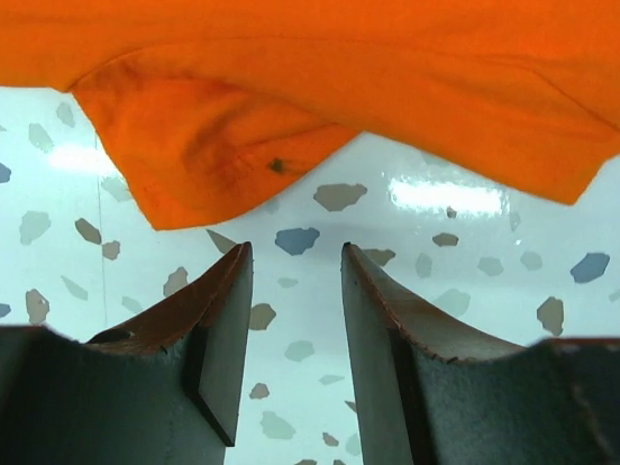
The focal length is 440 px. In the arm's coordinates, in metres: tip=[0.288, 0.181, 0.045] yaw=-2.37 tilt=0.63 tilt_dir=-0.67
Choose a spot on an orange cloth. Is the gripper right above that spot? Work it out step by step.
Orange cloth: pixel (225, 54)
Where the gripper would land: (304, 223)
Offset right in the picture ≈ -0.028 m
Offset up in the picture ≈ 0.066 m
Picture right, in the arm's axes = (cos(yaw), sin(yaw)) = (cos(-2.37), sin(-2.37)) = (-0.717, -0.697)
Picture up, in the arm's axes = (-sin(yaw), cos(yaw)) = (0.697, -0.717)
Move = offset right · picture right + offset up · picture up = -0.028 · (-0.717, -0.697) + 0.066 · (0.697, -0.717) = (0.066, -0.028) m
New position = tip + move = (0.288, 0.181) + (0.066, -0.028) = (0.354, 0.153) m
Distance to move = √(0.066² + (-0.028)²) = 0.072 m
Lined up (within 0.02 m)? 0.072 ≥ 0.02, so no
